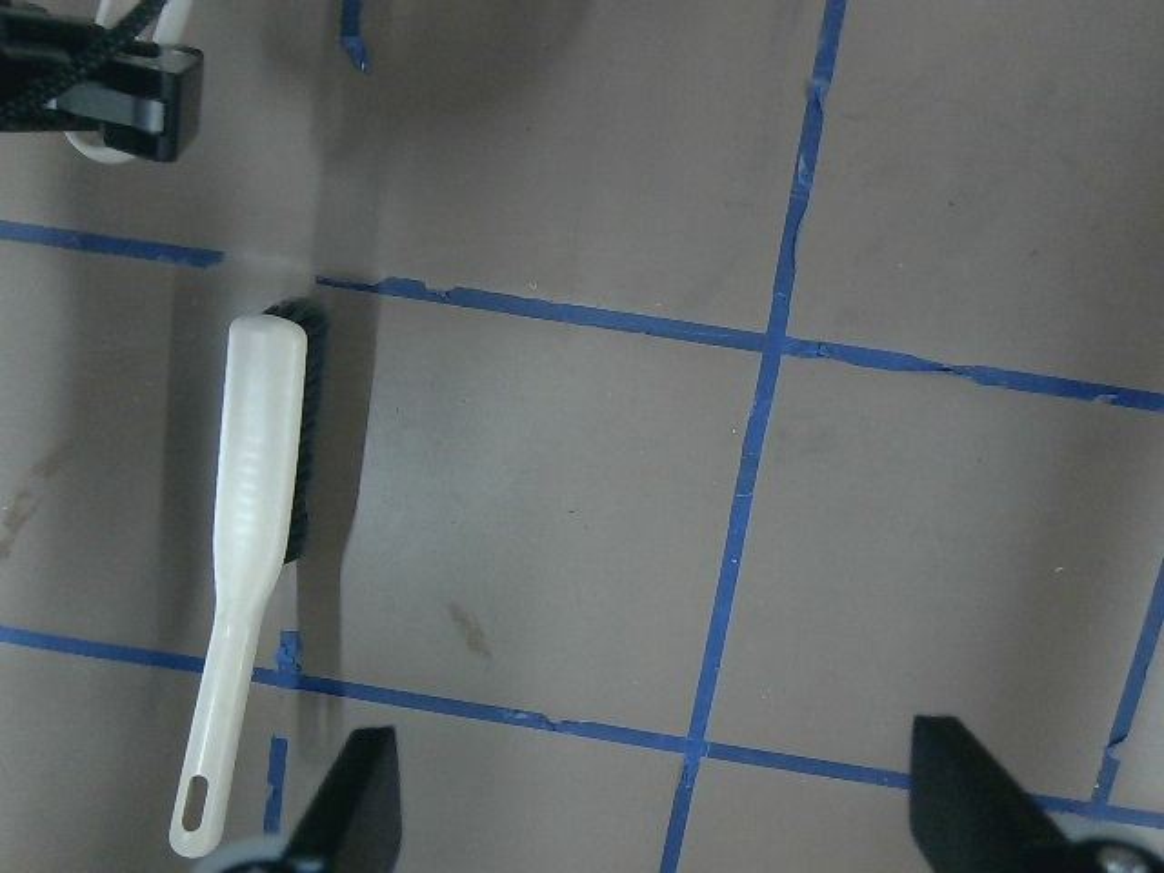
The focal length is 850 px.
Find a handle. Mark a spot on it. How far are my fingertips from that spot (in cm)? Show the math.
Where the fingertips would meet: pixel (647, 741), depth ≈ 16.0 cm
Handle: pixel (208, 768), depth ≈ 42.1 cm
Forward = object depth - fingertip depth = 42.1 - 16.0 = 26.1 cm
Right of the fingertips ≈ -20.0 cm
Down from the fingertips ≈ 10.8 cm
Total distance = √(forward² + right² + down²) = √(26.1² + (-20.0)² + 10.8²) = 34.6 cm
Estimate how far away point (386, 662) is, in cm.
49.7
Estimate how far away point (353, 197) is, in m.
0.451
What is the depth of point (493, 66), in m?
0.437
